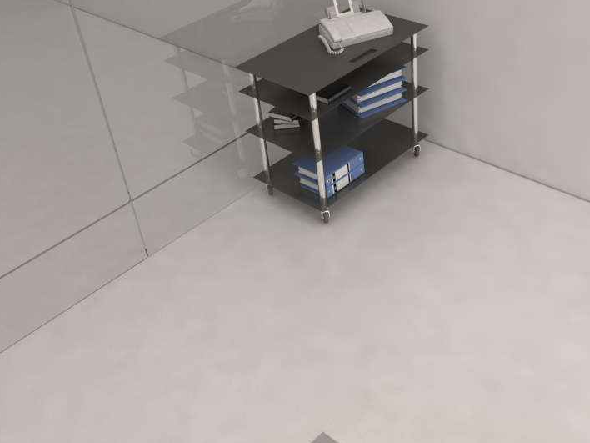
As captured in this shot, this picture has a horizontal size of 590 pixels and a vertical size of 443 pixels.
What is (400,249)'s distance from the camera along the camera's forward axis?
3977 millimetres

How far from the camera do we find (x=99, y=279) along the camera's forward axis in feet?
13.0

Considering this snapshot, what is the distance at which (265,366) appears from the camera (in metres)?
3.43

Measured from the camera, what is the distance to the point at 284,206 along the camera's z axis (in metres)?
4.40

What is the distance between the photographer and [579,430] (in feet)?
9.77

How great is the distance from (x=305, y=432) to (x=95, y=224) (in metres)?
1.54

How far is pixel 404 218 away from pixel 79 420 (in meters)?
2.02

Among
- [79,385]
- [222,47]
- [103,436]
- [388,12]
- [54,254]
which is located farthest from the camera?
[388,12]

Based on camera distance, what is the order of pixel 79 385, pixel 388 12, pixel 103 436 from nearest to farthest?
1. pixel 103 436
2. pixel 79 385
3. pixel 388 12

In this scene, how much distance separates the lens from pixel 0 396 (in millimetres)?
3468

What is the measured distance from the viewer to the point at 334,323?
360cm

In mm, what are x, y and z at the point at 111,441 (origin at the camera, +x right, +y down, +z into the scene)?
(-787, 944, 3196)

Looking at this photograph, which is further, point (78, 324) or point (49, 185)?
point (78, 324)

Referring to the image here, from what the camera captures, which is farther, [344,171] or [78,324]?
[344,171]

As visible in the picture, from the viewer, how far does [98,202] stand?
3770 mm

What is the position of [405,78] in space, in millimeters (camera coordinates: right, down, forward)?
(635, -824, 4229)

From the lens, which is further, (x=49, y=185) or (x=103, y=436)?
(x=49, y=185)

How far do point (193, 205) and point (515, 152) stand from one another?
191cm

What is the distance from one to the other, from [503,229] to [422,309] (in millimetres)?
764

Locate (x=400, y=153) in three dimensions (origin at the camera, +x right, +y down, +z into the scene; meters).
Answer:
(0.64, -0.41, 4.46)

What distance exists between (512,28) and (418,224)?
1165 millimetres

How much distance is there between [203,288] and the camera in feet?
12.8

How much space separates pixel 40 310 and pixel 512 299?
7.74 feet
